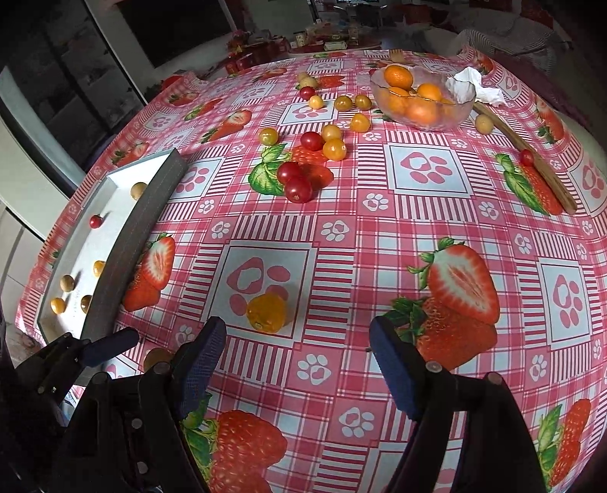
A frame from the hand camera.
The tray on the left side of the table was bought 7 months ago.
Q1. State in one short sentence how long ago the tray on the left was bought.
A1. The tray was bought 7 months ago.

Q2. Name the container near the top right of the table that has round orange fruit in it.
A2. A clear bowl

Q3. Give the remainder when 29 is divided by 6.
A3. The remainder is 5

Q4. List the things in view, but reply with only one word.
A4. Tomatoes

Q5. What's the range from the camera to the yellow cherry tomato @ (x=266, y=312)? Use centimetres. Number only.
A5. 12.6

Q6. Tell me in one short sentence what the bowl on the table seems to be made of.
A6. The bowl seems to be made of clear glass or plastic.

